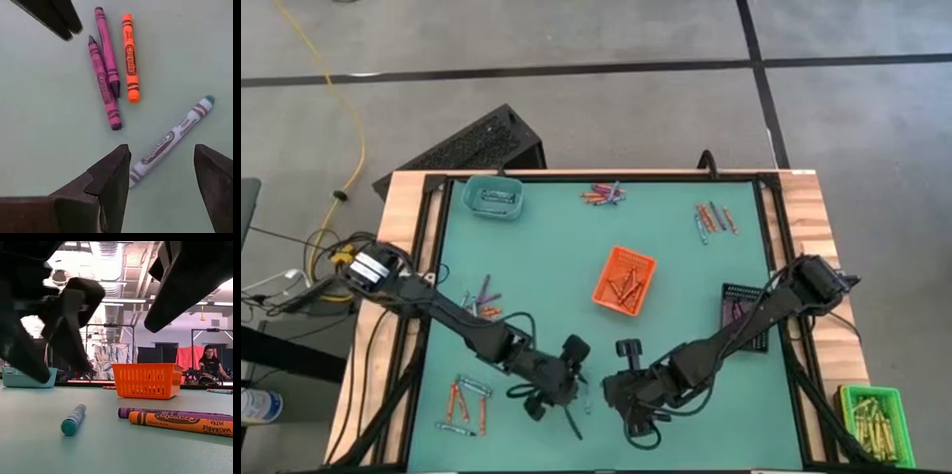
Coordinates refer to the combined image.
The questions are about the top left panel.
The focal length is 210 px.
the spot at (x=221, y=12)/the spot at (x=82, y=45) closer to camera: The spot at (x=221, y=12)
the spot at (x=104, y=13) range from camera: 7.4 inches
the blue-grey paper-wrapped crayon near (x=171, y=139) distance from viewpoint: 5.4 inches
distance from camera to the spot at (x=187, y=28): 6.3 inches
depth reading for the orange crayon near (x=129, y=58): 6.4 inches
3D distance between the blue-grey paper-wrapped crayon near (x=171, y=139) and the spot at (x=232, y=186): 2.9 inches
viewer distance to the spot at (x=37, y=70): 7.9 inches
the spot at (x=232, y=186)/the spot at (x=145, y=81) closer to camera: The spot at (x=232, y=186)
